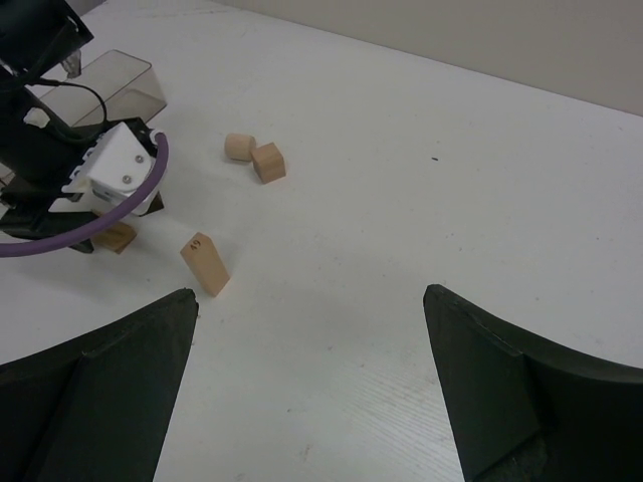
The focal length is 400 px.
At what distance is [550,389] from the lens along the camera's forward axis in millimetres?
66

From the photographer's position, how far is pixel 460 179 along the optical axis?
1.509ft

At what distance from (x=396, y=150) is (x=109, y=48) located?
49.7 centimetres

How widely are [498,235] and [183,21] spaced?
61.1 cm

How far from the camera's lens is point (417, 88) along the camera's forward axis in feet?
1.80

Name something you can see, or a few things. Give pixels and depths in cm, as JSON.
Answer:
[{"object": "upright tan post", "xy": [205, 264], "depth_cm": 34.7}]

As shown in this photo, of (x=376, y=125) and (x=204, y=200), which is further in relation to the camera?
(x=376, y=125)

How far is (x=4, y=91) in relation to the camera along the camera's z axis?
0.27 meters

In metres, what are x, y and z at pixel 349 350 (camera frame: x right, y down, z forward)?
(0.023, 0.096, 0.356)

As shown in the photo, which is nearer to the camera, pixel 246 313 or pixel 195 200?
pixel 246 313

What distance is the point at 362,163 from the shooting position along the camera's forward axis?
47.9 centimetres

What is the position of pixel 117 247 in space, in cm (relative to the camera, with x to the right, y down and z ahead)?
(-21.6, 0.4, 41.2)

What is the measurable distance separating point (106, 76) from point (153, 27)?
16.6cm

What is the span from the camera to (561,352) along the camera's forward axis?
0.270ft

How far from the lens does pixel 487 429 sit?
0.302 feet

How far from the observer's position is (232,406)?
33.4 centimetres

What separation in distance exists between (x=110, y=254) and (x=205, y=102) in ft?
0.83

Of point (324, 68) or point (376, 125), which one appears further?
point (324, 68)
